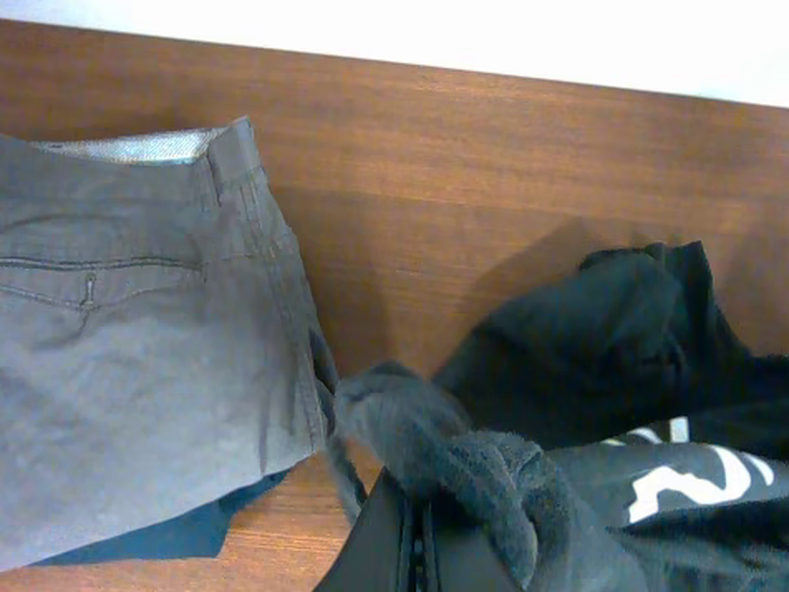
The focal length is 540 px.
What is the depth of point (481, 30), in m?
0.483
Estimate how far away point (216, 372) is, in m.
0.328
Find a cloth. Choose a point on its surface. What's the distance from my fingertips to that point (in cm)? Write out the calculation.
Where the fingertips would meet: at (419, 485), depth ≈ 9.5 cm
Cloth: at (111, 350), depth ≈ 32.6 cm
Forward = object depth - fingertip depth = 32.6 - 9.5 = 23.1 cm
Right of the fingertips ≈ -18.9 cm
Down from the fingertips ≈ 0.0 cm
Distance = √(forward² + right² + down²) = √(23.1² + (-18.9)² + 0.0²) = 29.8 cm
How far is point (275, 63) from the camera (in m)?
0.514
